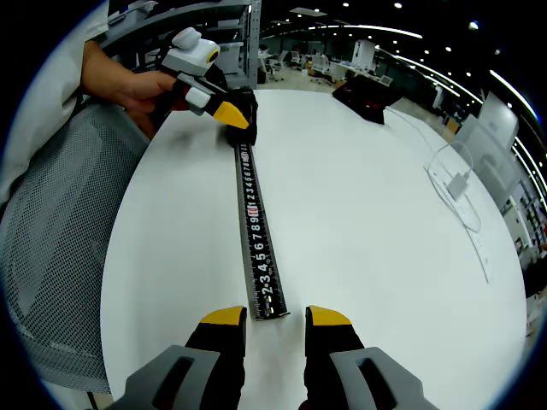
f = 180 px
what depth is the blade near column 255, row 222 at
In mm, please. 178 millimeters
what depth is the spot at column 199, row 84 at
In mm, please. 185 millimeters
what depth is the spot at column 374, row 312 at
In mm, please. 139 millimeters
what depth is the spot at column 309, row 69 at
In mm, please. 3334 millimeters
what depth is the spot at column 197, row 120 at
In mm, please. 335 millimeters
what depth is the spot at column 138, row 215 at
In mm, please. 180 millimeters
